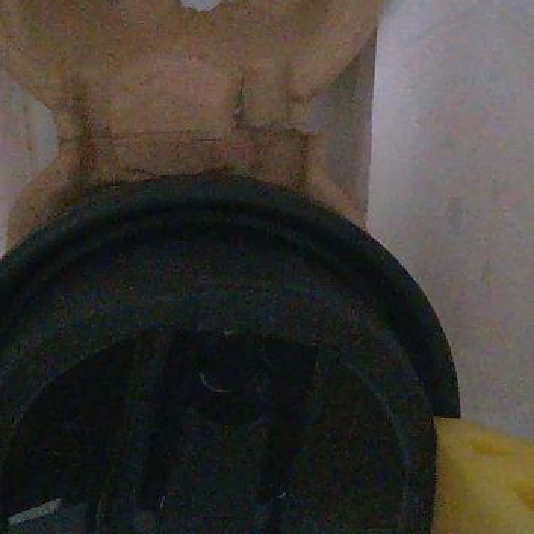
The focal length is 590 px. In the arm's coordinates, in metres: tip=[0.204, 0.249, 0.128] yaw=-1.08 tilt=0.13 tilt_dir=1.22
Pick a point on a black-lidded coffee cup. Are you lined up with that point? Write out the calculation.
Black-lidded coffee cup: pixel (200, 381)
Spot straight below the gripper: (200, 454)
Gap right in the picture ≈ 0.001 m
Gap up in the picture ≈ 0.020 m
Picture right, in the arm's axes = (cos(yaw), sin(yaw)) = (cos(-1.08), sin(-1.08)) = (0.471, -0.882)
Picture up, in the arm's axes = (-sin(yaw), cos(yaw)) = (0.882, 0.471)
Move = gap right · picture right + gap up · picture up = 0.001 · (0.471, -0.882) + 0.020 · (0.882, 0.471) = (0.018, 0.009) m
Goal = tip + move = (0.204, 0.249) + (0.018, 0.009) = (0.222, 0.258) m
Distance to move = √(0.018² + 0.009²) = 0.02012 m
Lined up (within 0.02 m)? 0.02012 ≥ 0.02, so no
